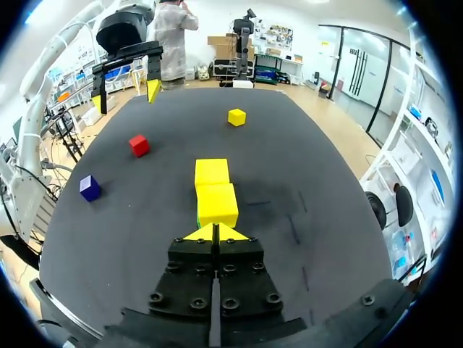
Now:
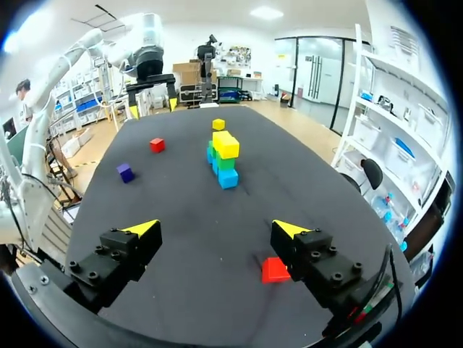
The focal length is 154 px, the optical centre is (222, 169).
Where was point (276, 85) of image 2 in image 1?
[317, 72]
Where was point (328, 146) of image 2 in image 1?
[361, 151]
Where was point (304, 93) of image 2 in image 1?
[344, 86]
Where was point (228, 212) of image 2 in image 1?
hidden
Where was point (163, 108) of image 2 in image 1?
[194, 80]
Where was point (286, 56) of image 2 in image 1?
[330, 44]
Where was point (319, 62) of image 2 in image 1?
[364, 58]
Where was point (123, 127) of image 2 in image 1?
[123, 107]
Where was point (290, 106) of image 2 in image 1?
[328, 97]
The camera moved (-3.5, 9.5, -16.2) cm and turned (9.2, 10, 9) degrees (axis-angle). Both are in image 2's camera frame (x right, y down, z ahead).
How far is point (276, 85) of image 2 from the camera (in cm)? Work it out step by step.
In image 1: (317, 72)
Lens distortion: too large to triangulate
Depth by eye: about 430.6 cm
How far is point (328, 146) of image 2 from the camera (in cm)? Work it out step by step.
In image 1: (361, 151)
Lens distortion: too large to triangulate
Depth by eye: about 215.4 cm
